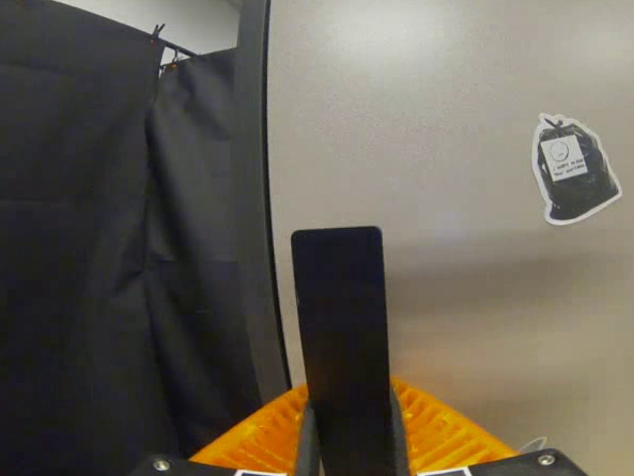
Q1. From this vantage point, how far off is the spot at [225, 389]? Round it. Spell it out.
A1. Eighty-two centimetres

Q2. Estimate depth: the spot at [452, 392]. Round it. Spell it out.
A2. Thirteen centimetres

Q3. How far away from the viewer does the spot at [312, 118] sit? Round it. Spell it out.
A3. Fifteen centimetres

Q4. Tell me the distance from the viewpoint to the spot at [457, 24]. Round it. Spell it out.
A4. Twelve centimetres

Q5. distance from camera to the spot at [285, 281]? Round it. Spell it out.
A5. Fifteen centimetres

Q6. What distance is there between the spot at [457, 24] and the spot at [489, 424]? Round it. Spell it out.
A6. Twenty-two centimetres

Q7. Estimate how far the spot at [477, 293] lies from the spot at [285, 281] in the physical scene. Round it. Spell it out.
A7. Eight centimetres

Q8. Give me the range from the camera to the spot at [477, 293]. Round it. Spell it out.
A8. Thirteen centimetres

